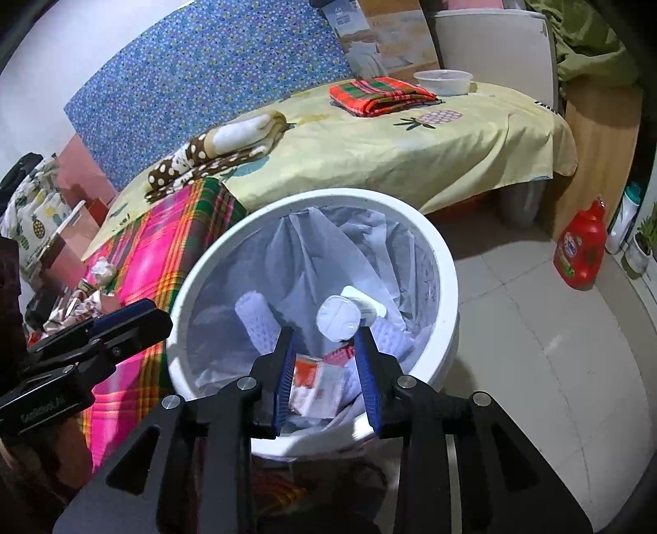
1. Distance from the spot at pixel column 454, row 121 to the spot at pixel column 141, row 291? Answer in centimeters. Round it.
71 centimeters
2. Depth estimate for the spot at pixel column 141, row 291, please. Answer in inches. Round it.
10 inches
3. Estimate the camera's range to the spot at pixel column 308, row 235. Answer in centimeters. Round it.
28 centimeters
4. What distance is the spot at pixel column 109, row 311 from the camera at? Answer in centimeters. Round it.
23 centimeters
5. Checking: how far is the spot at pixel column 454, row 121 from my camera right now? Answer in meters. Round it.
0.47 meters
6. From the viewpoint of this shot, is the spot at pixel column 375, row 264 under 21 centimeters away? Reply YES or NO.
NO
